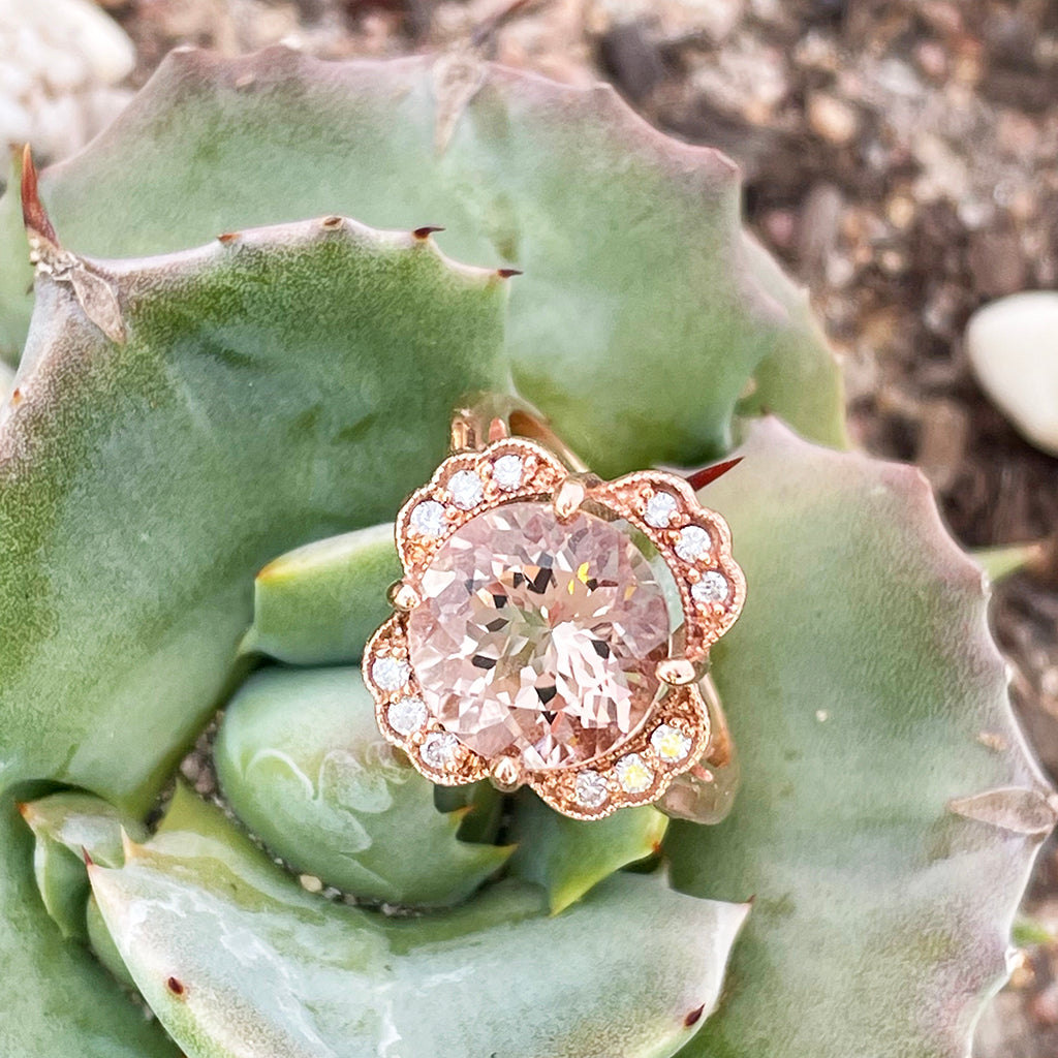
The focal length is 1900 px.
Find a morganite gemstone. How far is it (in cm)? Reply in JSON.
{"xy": [539, 633], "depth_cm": 6.6}
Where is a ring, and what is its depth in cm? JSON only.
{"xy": [554, 622], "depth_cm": 6.6}
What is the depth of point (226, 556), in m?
0.069
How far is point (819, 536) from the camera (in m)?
0.072
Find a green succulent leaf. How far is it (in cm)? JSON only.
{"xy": [341, 792], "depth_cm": 6.5}
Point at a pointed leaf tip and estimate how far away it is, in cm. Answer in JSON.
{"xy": [34, 204], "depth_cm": 6.4}
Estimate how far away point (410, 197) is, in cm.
7.4
